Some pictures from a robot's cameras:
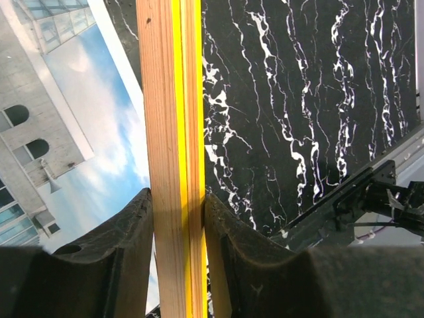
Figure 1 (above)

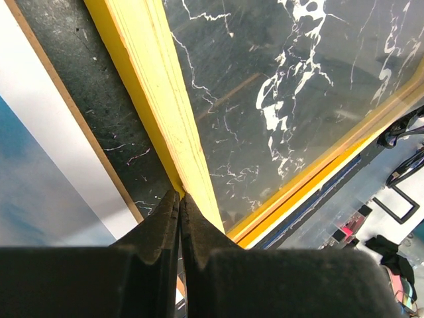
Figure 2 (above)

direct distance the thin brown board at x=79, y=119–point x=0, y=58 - 31 mm.
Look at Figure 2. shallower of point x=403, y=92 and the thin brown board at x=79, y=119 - The thin brown board at x=79, y=119.
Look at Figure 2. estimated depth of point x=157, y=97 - 110 mm.
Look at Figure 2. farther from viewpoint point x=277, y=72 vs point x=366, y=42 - Point x=366, y=42.
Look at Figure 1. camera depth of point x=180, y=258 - 130 mm.
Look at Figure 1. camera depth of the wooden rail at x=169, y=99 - 113 mm.
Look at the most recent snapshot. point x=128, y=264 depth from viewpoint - 33 mm.
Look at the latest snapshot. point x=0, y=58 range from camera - 72 mm.
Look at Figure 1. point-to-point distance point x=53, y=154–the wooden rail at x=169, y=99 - 206 mm.
